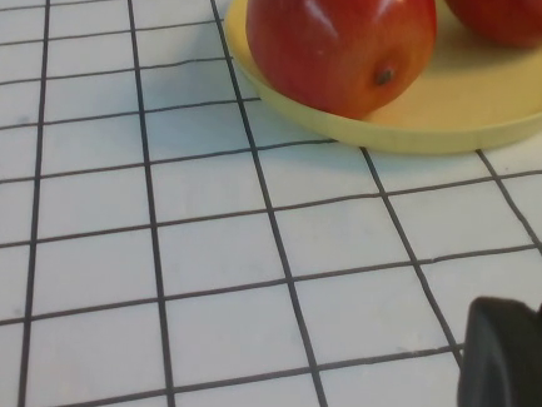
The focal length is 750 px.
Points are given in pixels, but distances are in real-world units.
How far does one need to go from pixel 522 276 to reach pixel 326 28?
0.116 metres

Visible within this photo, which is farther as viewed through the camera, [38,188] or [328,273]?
[38,188]

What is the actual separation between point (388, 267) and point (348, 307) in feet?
0.079

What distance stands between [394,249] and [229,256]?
0.061m

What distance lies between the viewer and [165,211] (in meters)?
0.299

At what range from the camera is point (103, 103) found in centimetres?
35.3

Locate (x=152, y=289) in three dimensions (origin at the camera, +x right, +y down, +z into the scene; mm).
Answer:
(-43, 31, 270)

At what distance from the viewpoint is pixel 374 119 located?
0.336 metres

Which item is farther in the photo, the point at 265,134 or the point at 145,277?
the point at 265,134

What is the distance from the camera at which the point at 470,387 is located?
111 millimetres

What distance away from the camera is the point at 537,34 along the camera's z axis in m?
0.358

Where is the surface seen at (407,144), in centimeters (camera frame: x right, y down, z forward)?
(5.5, -2.4, 31.0)

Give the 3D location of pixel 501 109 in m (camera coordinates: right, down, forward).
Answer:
(0.101, -0.042, 0.340)

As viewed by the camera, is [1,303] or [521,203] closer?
[1,303]

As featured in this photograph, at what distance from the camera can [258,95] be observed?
13.92 inches

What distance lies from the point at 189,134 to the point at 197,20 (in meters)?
0.098

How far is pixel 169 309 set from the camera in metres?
0.264

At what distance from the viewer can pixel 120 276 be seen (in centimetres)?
27.5

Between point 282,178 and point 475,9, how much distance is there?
12.8 centimetres

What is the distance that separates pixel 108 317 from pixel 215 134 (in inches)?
4.18

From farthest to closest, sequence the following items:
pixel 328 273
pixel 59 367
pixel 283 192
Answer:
pixel 283 192, pixel 328 273, pixel 59 367

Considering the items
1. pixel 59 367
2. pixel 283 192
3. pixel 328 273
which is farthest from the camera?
pixel 283 192

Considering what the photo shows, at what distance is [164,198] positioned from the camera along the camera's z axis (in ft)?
1.000
